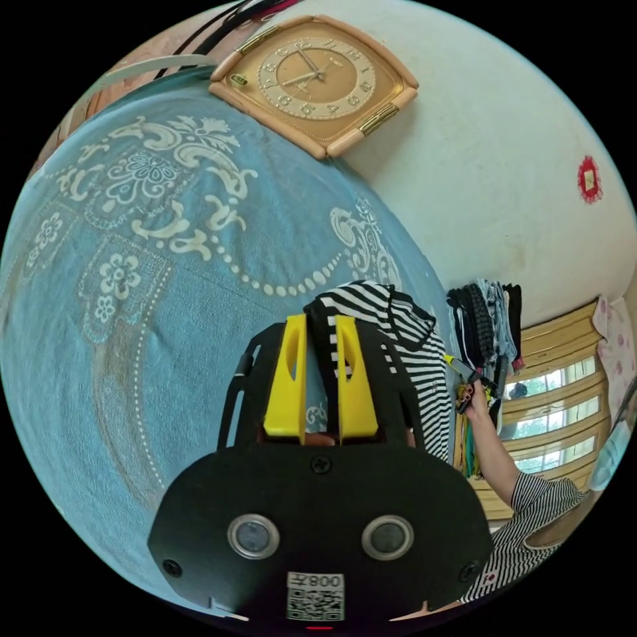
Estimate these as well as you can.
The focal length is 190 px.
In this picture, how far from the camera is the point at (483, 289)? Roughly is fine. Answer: 31 in
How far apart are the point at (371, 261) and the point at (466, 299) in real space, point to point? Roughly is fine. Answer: 34 in
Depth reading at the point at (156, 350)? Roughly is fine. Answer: 4 in
